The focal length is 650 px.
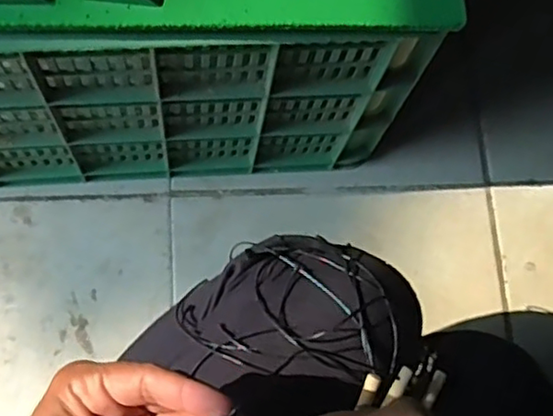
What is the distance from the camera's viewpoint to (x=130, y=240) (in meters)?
0.752

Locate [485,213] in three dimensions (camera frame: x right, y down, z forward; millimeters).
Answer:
(261, 7, 815)

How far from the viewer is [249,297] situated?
0.421m

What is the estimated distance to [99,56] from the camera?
52.6 centimetres

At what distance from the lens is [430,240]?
0.791 meters

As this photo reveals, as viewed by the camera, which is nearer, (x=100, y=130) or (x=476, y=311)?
(x=100, y=130)

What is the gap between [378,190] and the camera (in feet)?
2.651

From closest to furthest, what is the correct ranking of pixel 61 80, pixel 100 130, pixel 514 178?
1. pixel 61 80
2. pixel 100 130
3. pixel 514 178

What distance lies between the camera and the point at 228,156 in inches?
29.78

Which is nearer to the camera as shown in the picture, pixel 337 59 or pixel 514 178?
pixel 337 59

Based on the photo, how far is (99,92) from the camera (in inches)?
23.01

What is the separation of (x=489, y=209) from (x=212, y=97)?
405 millimetres

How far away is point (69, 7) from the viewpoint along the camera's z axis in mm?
480

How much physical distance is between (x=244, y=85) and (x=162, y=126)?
0.354ft

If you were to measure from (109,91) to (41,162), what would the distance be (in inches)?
7.35

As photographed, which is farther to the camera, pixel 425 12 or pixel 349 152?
pixel 349 152

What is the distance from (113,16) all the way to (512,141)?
21.96 inches

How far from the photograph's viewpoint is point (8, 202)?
2.464 feet

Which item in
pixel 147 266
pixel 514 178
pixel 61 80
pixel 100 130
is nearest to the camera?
pixel 61 80

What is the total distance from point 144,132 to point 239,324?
1.041 feet

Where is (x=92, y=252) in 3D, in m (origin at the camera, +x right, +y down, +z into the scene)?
(-0.212, 0.052, 0.740)

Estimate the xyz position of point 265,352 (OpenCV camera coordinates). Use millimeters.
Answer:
(-7, 89, 396)

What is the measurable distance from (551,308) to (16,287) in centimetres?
63.0
